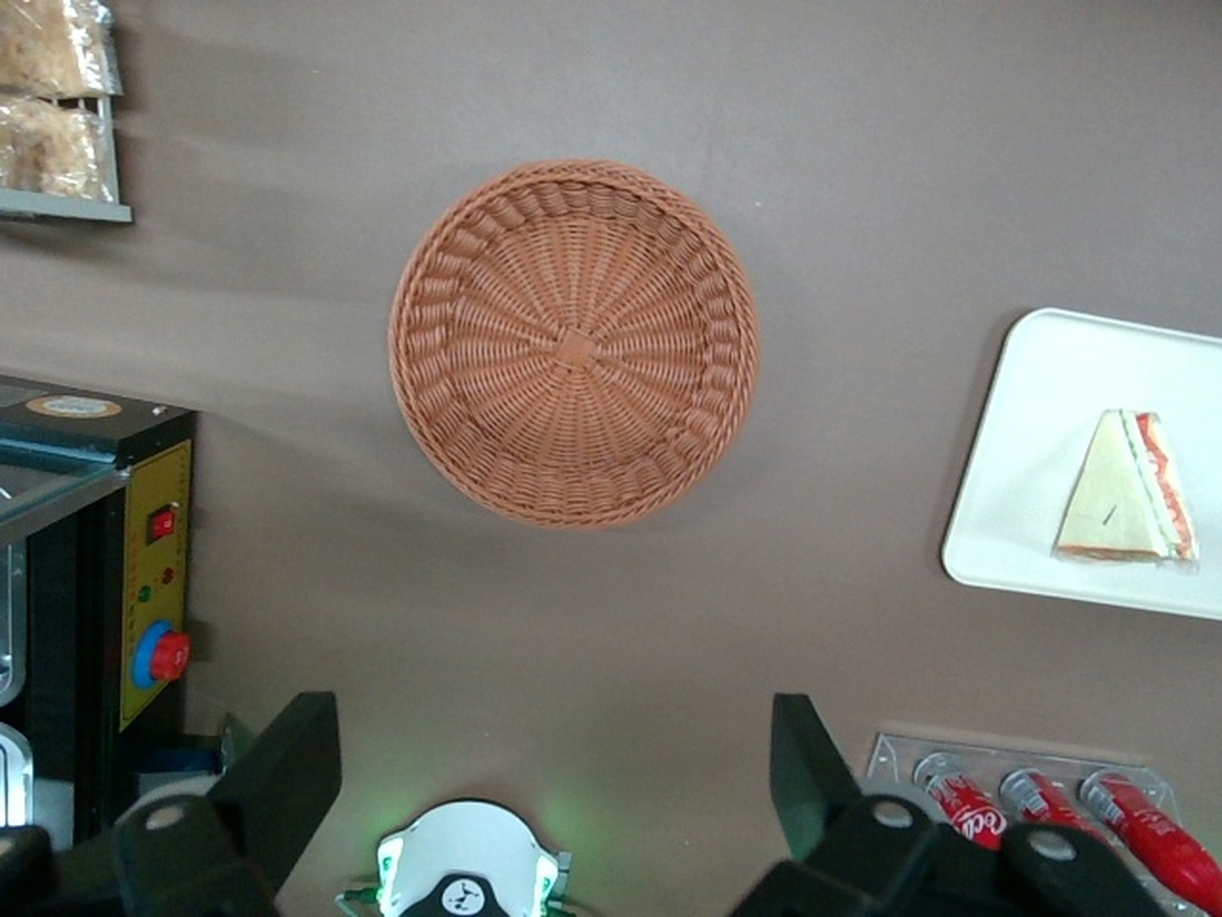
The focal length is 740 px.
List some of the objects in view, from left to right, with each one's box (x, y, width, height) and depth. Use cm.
- black and yellow machine: [0, 376, 195, 470], 51.3 cm
- packaged bread: [0, 96, 113, 107], 54.2 cm
- gray metal rack: [0, 97, 134, 127], 49.6 cm
- round wicker basket: [390, 160, 368, 367], 62.8 cm
- red soda can: [915, 753, 91, 97], 75.5 cm
- white rectangular tray: [943, 309, 279, 310], 66.6 cm
- red soda can: [999, 768, 107, 74], 75.8 cm
- wrapped sandwich: [1056, 409, 141, 153], 64.2 cm
- red soda can: [1079, 770, 143, 147], 70.1 cm

